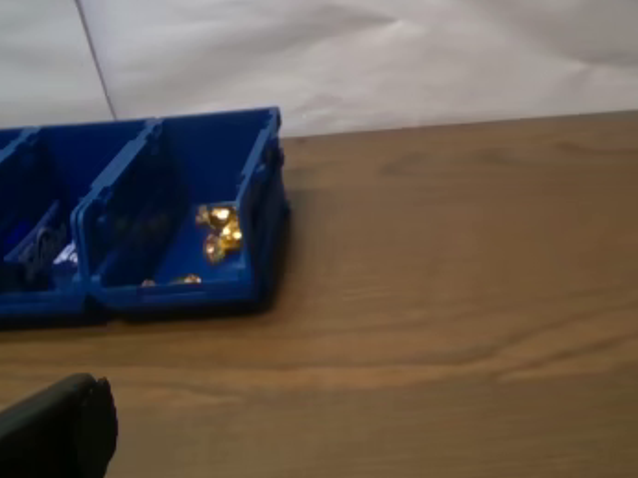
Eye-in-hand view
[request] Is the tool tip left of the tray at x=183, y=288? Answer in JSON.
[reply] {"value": false}
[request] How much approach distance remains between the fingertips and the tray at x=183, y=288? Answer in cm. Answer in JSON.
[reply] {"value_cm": 22.2}
